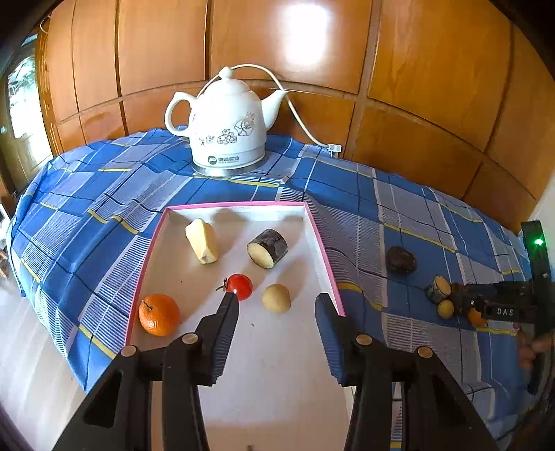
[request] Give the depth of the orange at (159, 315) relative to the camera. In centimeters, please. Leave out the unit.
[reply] 15.2
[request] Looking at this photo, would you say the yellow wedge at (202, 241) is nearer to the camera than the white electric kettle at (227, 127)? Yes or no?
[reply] Yes
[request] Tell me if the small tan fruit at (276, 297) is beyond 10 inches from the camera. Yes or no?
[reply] No
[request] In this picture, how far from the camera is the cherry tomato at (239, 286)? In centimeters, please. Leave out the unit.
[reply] 19.0
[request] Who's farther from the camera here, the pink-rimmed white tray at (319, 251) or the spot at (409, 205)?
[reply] spot at (409, 205)
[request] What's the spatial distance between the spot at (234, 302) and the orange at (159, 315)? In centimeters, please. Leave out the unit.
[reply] 9.0
